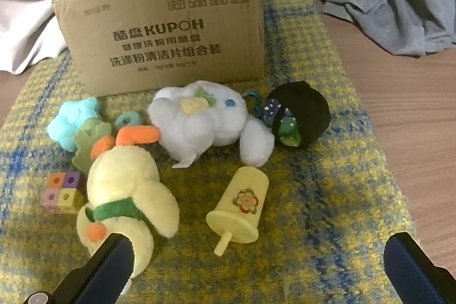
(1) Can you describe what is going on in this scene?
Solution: Several toys, including soft plush ones, lie on a woven cloth in front of a box with printed writing. Some fabric sits near the top corners, and dark gripper fingers show at the bottom edges.
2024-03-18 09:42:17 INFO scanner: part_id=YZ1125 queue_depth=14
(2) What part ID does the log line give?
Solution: The part ID is YZ1125.
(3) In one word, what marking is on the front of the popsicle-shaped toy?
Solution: Flower
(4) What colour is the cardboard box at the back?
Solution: The cardboard box is brown.
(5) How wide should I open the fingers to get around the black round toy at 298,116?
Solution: 2.2 inches.
